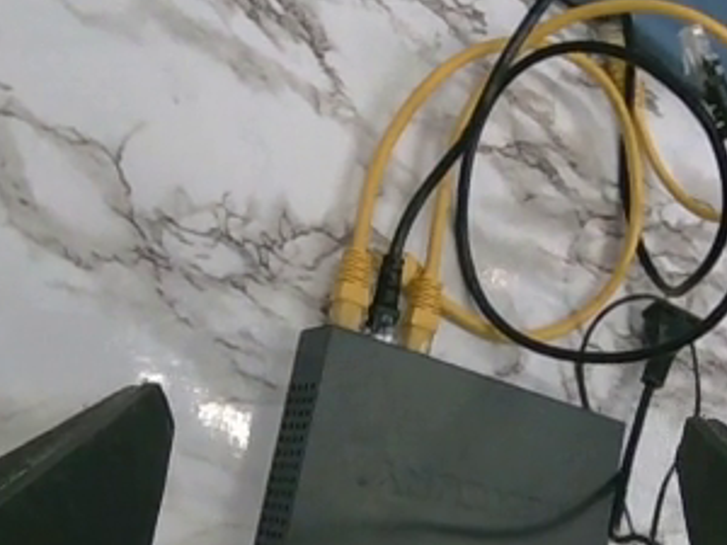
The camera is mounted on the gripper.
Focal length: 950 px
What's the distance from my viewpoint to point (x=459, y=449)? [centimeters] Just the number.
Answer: 37.4
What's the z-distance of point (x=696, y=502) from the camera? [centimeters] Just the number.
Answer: 13.3
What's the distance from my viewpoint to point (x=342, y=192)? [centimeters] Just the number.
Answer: 39.4
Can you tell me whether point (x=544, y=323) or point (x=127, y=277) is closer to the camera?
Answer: point (x=127, y=277)
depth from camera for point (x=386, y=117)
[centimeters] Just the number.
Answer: 41.1
